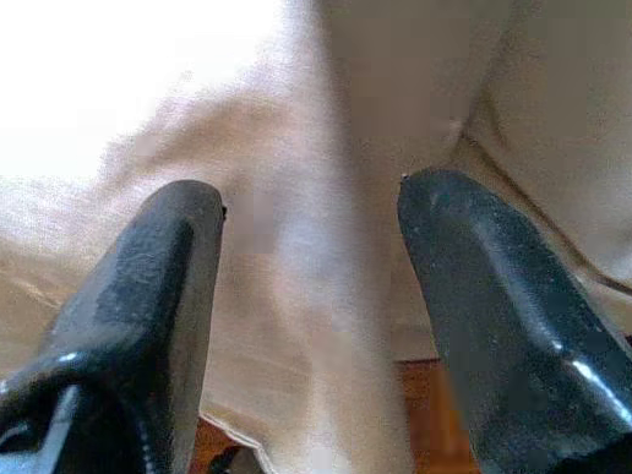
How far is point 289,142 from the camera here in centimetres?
11.8

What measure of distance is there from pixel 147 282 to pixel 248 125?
0.205 feet

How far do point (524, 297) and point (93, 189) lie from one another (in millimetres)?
105

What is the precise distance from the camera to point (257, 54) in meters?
0.111

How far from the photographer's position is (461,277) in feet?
0.246

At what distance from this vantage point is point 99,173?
123 mm

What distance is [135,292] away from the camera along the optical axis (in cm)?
6.2

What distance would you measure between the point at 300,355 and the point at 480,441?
0.283ft

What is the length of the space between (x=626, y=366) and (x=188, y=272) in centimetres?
5.4

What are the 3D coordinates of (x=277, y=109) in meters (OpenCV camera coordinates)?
(-0.009, -0.030, 0.115)

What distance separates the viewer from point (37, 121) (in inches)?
4.90

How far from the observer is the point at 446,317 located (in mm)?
82

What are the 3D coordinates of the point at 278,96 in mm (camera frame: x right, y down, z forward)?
(-9, -33, 114)

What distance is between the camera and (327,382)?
15.4 cm

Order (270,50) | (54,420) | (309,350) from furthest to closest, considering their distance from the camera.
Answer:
1. (309,350)
2. (270,50)
3. (54,420)

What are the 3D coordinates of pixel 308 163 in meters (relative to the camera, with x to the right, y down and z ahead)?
(-0.002, -0.018, 0.121)

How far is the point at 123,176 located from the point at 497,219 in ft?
0.299

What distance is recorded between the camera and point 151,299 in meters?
0.061

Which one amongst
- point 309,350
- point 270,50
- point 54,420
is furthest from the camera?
point 309,350

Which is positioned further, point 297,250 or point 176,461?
point 297,250

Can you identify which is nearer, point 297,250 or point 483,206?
point 483,206

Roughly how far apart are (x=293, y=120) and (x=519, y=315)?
0.073 meters
